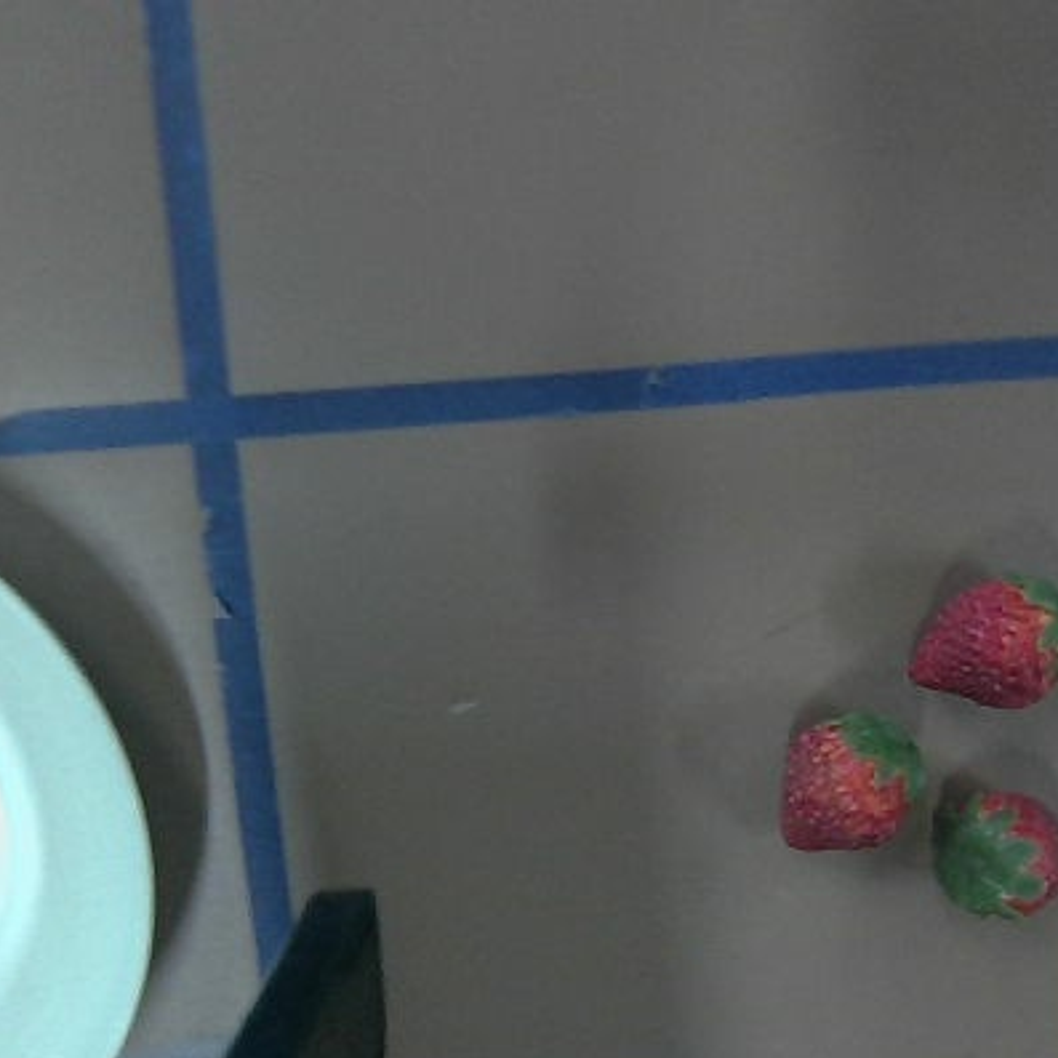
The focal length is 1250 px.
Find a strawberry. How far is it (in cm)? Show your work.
Location: (1000, 646)
Edge pixels: (992, 579), (992, 704)
Size in the image = 704 − 579 = 125 px
Real size ≈ 2.9 cm
Distance = focal length × real size ÷ size in the image = 1250 × 2.9 ÷ 125 = 29.0 cm
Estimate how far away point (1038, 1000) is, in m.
0.336
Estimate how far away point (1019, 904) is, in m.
0.294
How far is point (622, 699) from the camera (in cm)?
30.2
